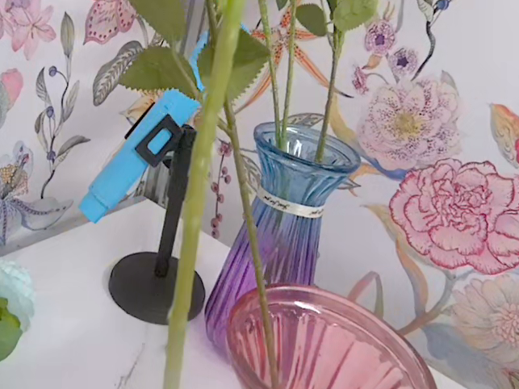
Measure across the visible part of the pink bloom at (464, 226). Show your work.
Real span ≈ 11.9 cm
Endpoints: (459, 267), (473, 163)
Span in pixels = √((473 - 459)² + (267 - 163)²) = 105 px
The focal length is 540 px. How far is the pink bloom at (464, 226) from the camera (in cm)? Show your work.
Depth = focal length · real span / span in pixels = 540 · 11.9 / 105 = 61.2 cm
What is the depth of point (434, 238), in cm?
66.6
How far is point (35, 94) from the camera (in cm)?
62.9
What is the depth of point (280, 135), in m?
0.520
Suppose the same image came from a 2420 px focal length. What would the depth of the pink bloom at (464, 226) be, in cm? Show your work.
Depth = focal length · real span / span in pixels = 2420 · 11.9 / 105 = 274.3 cm
